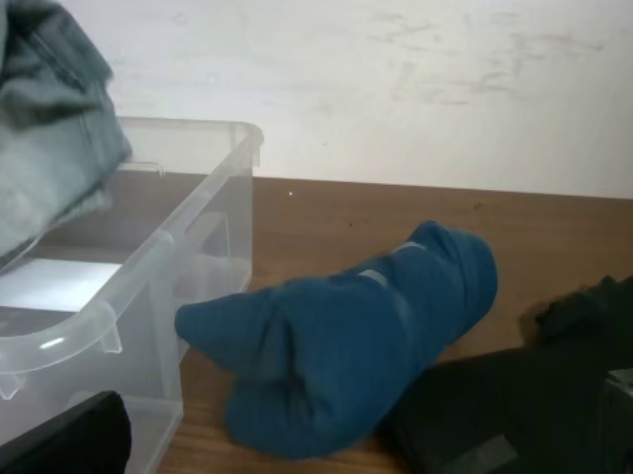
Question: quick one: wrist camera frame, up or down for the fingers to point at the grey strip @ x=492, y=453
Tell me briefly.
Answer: Needs to go down.

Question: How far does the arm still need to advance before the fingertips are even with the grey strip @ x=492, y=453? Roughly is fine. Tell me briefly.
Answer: Estimated 0.08 metres.

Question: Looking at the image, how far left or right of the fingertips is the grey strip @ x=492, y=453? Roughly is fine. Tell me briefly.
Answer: For the grey strip @ x=492, y=453: 0.07 metres right.

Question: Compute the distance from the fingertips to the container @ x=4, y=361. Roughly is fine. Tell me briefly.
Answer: Something like 0.13 metres.

